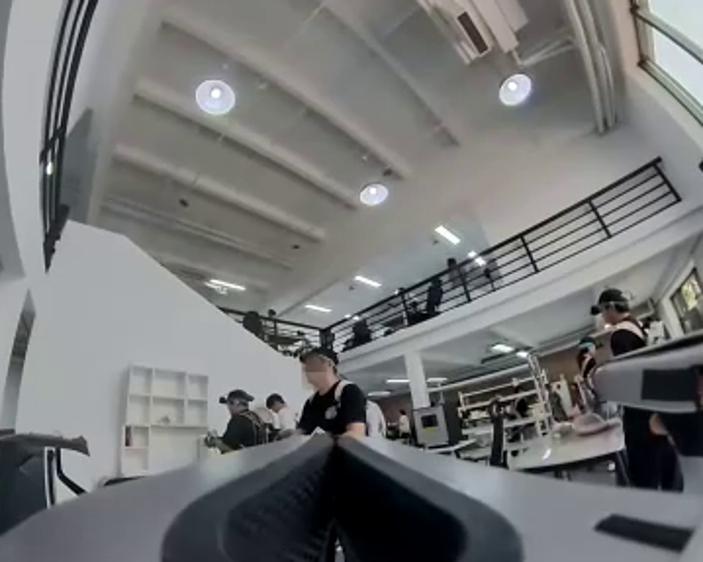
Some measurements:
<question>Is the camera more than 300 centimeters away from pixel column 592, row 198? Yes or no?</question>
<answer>Yes</answer>
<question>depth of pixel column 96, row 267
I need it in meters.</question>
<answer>3.089 meters</answer>
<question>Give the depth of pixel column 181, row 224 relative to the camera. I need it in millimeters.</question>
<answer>7075 millimeters</answer>
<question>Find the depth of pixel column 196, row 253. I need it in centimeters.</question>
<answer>834.0 centimeters</answer>
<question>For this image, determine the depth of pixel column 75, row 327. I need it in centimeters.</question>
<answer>263.7 centimeters</answer>
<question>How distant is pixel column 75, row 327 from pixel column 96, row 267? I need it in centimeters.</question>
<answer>86.8 centimeters</answer>
